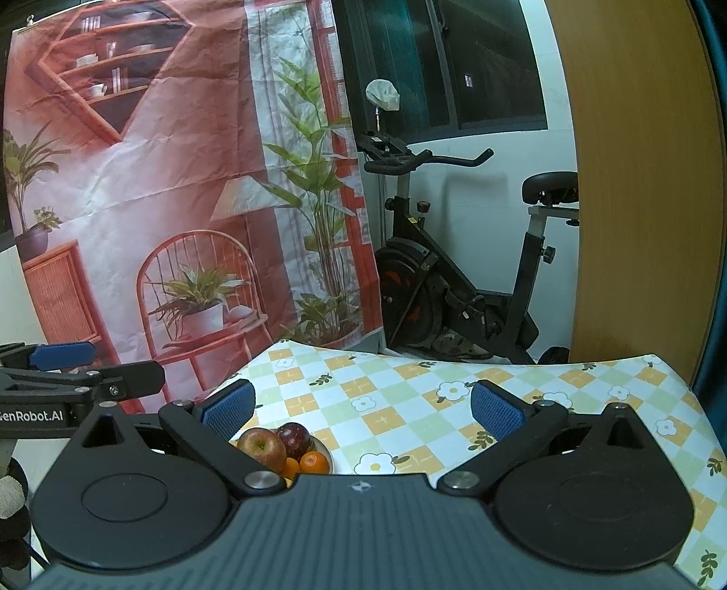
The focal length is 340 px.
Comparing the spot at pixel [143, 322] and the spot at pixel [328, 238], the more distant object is the spot at pixel [328, 238].
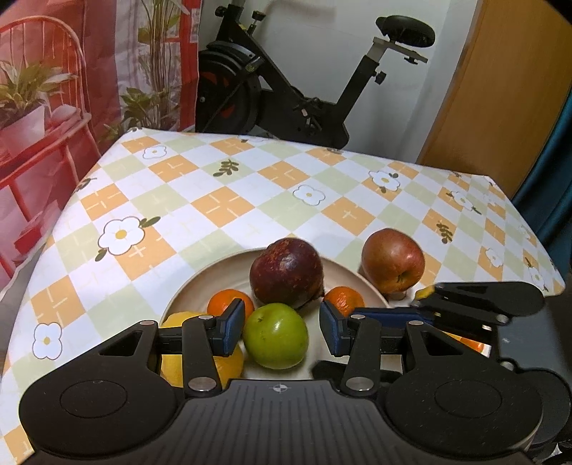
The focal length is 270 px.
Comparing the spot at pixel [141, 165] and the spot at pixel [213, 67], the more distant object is the spot at pixel [213, 67].
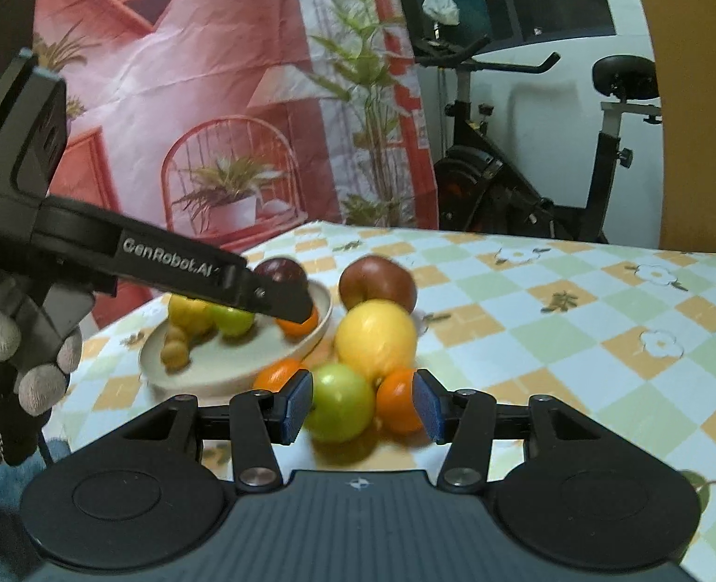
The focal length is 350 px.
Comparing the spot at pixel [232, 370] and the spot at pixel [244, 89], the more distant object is the spot at pixel [244, 89].
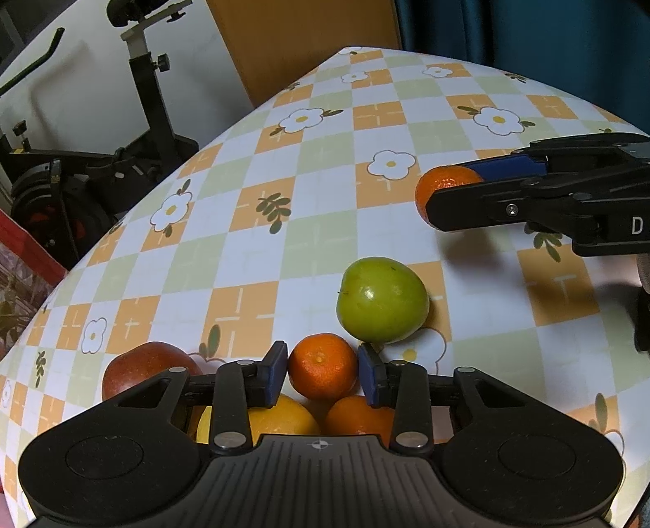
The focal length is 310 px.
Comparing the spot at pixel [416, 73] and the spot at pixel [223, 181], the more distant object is the spot at pixel [416, 73].
